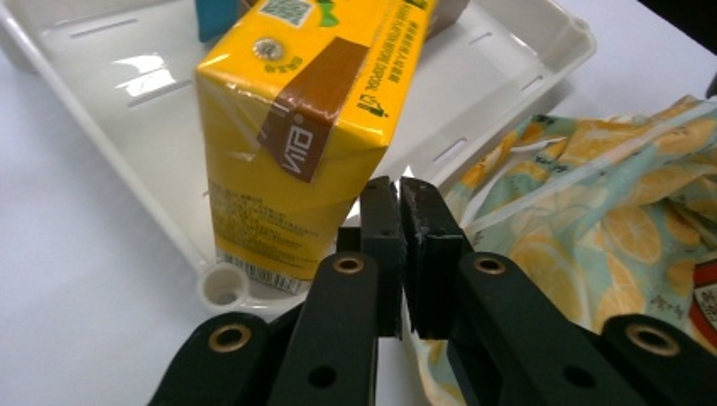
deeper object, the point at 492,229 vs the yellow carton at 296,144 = point at 492,229
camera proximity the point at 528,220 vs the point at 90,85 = point at 528,220
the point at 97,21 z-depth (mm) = 201
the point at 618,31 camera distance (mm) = 372
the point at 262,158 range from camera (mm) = 93
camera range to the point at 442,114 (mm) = 242
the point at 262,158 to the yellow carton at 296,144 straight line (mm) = 11
